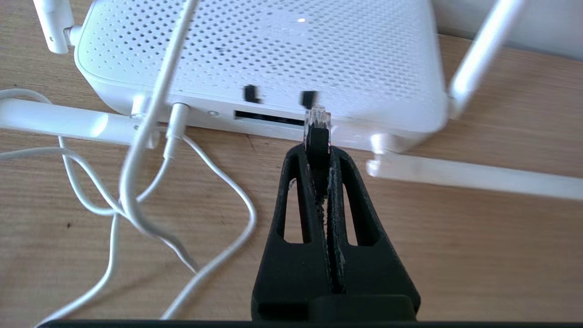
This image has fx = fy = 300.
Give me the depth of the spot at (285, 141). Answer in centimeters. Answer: The camera sees the spot at (285, 141) at a depth of 18 centimeters.
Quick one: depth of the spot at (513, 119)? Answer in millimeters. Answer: The estimated depth of the spot at (513, 119) from the camera is 224 millimeters.
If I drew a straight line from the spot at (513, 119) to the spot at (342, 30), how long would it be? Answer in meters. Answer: Measured point to point, the spot at (513, 119) and the spot at (342, 30) are 0.16 meters apart.
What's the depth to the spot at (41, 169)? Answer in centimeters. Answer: The distance from the camera to the spot at (41, 169) is 15 centimeters.
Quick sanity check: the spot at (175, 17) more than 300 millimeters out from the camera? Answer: no
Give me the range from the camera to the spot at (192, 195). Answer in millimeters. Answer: The estimated depth of the spot at (192, 195) from the camera is 161 millimeters.
